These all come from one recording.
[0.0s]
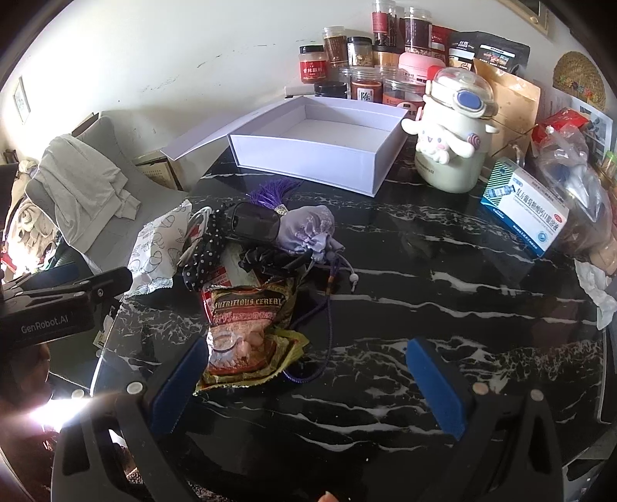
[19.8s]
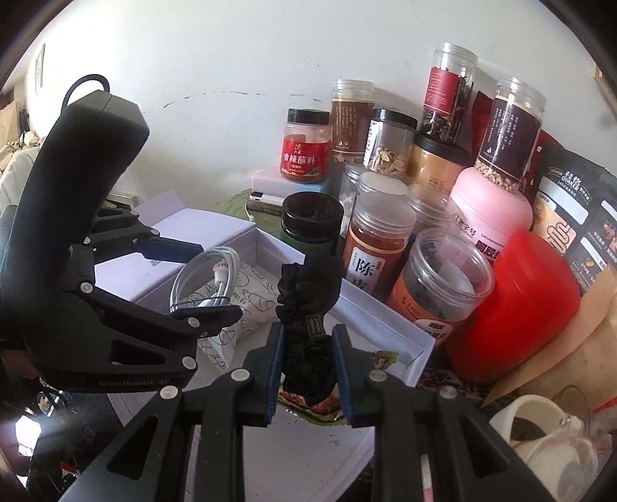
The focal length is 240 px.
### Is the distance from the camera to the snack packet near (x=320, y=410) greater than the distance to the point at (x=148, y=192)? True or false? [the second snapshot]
false

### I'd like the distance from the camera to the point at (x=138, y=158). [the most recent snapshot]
49.6 centimetres

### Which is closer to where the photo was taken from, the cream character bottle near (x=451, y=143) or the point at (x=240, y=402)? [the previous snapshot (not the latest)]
the point at (x=240, y=402)

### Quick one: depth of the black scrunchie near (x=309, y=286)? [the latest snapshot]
13.7 centimetres

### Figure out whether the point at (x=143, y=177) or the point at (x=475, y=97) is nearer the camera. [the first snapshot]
the point at (x=475, y=97)

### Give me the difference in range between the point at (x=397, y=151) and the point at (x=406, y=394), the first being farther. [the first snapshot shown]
17.4 centimetres

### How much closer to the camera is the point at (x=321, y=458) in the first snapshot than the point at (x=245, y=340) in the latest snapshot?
8.9 centimetres

